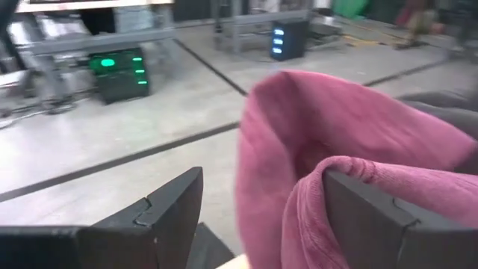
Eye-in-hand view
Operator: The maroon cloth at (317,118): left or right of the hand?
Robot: Right
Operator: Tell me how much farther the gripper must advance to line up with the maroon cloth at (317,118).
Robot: 8.5 centimetres
